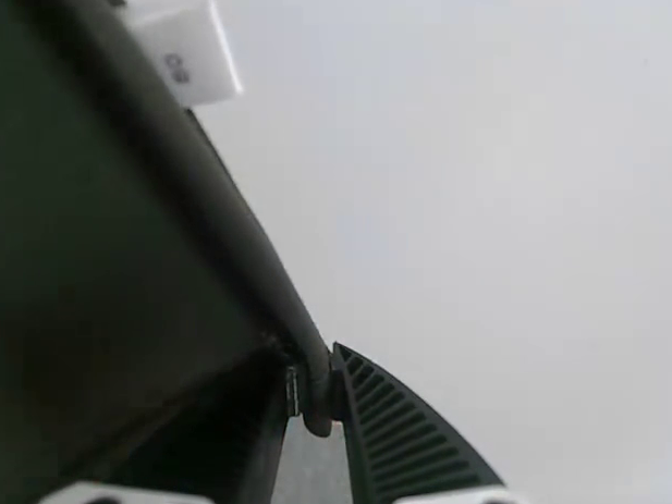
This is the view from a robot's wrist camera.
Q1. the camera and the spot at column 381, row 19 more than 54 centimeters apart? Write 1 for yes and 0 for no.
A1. 0

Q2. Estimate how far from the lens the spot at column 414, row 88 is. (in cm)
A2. Approximately 27.6 centimeters.

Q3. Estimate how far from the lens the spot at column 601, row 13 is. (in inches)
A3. About 9.5 inches from the camera.

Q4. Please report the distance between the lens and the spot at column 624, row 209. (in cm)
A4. It's about 27.5 centimeters away.

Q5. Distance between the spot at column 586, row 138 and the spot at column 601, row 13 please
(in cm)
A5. ~6.2 centimeters

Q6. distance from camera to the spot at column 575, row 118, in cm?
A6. Around 26.3 centimeters.

